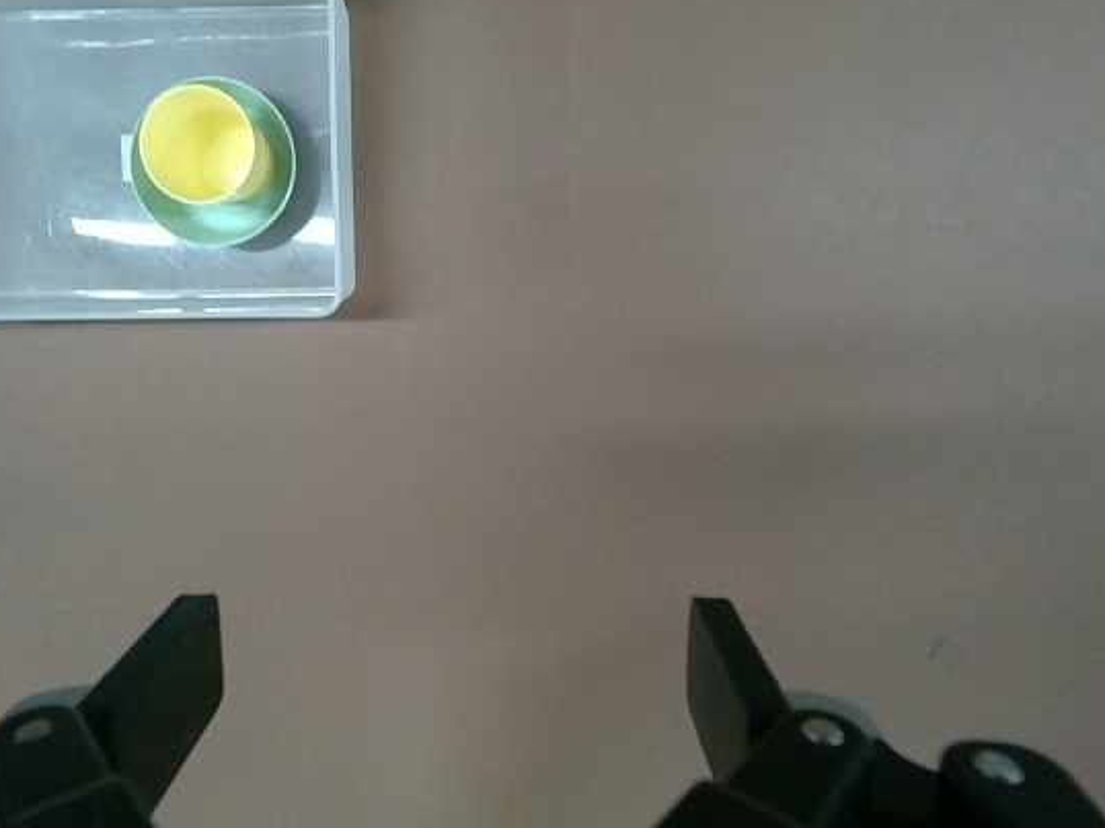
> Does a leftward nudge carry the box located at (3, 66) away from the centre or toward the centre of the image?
Away from the centre.
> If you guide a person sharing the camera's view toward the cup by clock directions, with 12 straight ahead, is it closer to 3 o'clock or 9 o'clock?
9 o'clock.
